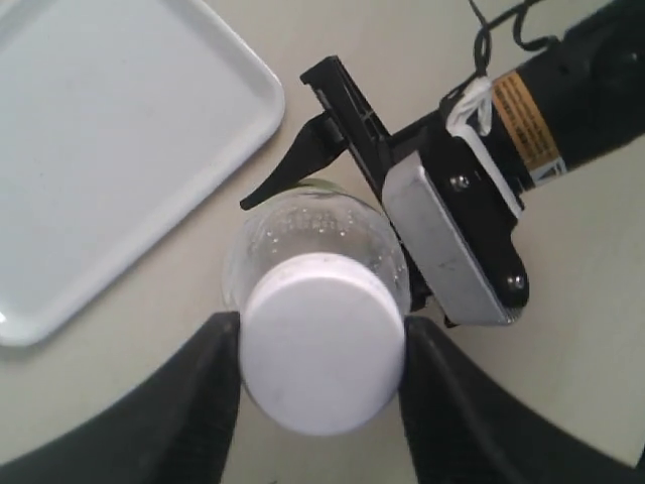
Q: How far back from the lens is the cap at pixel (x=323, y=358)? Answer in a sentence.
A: The z-distance from the camera to the cap at pixel (x=323, y=358) is 10.0 cm.
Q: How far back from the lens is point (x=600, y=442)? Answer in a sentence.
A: The z-distance from the camera to point (x=600, y=442) is 33.2 cm.
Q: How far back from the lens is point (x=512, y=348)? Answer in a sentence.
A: The z-distance from the camera to point (x=512, y=348) is 33.5 cm.
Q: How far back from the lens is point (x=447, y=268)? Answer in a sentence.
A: The z-distance from the camera to point (x=447, y=268) is 18.5 cm.
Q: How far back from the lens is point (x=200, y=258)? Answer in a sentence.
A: The z-distance from the camera to point (x=200, y=258) is 33.6 cm.
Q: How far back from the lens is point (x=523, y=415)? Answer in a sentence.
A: The z-distance from the camera to point (x=523, y=415) is 7.5 cm.
